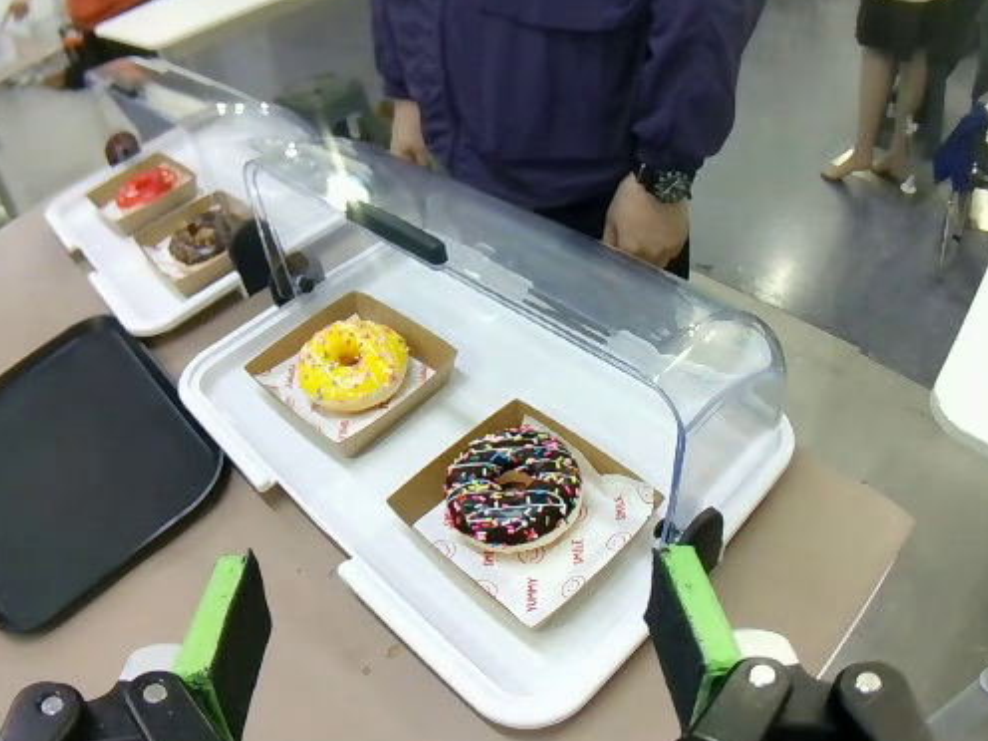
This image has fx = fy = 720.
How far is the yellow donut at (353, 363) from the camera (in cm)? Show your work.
Actual size ≈ 9.5 cm
Opposite edges: (297, 365), (407, 365)
Size in pixels = 407 − 297 = 110 px
Distance from the camera = focal length × actual size / size in pixels = 720 × 9.5 / 110 = 62.2 cm
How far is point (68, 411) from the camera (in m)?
0.628
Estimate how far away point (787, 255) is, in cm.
209.1
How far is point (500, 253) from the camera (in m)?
0.447
